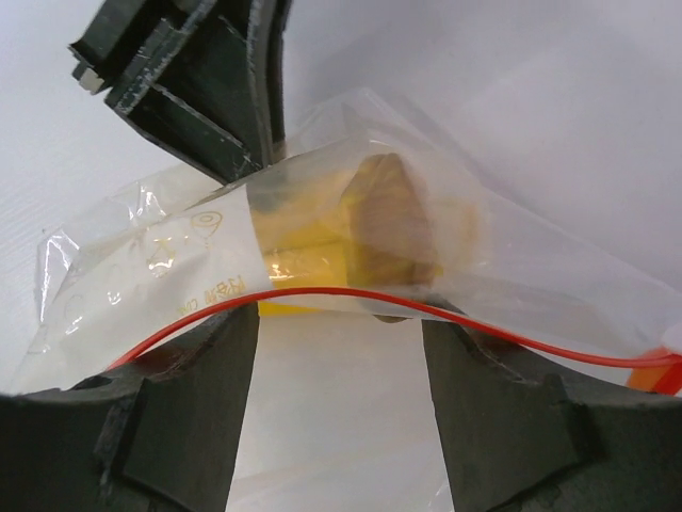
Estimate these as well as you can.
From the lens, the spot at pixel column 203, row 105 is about 7 inches away.
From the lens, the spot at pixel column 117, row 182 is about 11 inches away.
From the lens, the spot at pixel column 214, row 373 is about 4 inches away.
